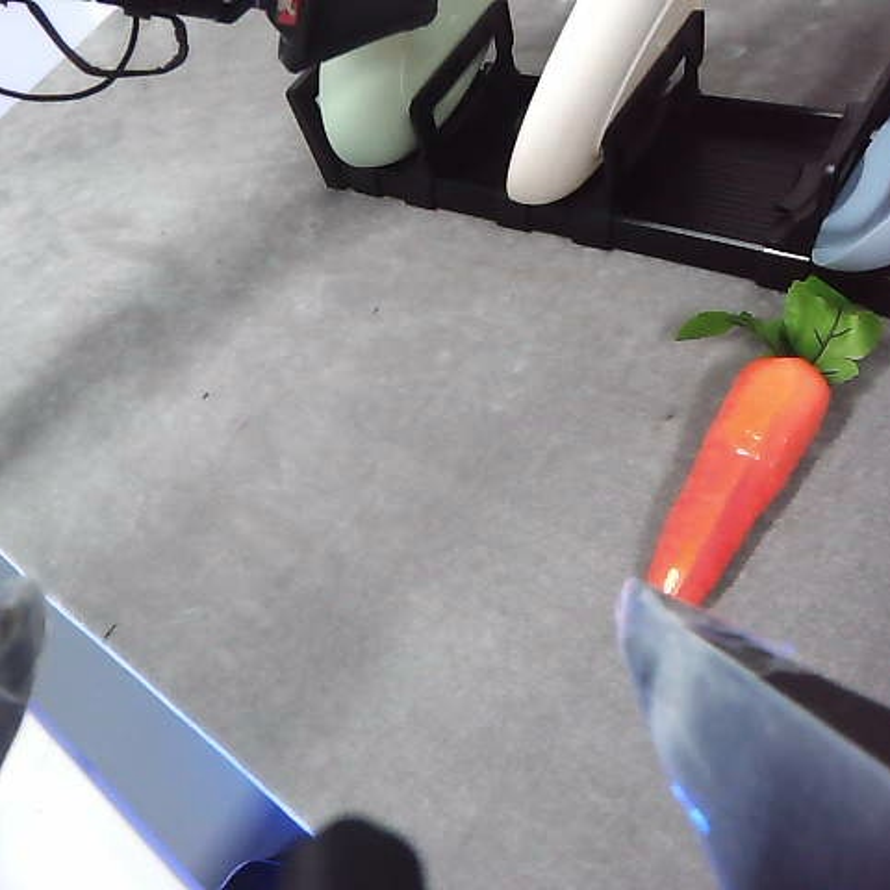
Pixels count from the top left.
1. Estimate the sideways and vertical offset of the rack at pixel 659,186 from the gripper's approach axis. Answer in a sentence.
The gripper should go 0.186 metres to the right and 0.035 metres up.
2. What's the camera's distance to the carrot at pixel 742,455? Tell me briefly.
Looks like 0.358 metres.
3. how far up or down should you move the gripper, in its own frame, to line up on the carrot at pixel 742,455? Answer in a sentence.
Move the gripper 0.062 metres down.
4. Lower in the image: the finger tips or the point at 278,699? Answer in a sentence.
The point at 278,699 is lower in the image.
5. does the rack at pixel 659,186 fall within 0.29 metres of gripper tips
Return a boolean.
False
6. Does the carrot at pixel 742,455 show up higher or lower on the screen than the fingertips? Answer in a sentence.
The carrot at pixel 742,455 is higher in the picture.
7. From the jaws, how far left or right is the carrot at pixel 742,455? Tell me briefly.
Best guess: 0.172 metres to the right.
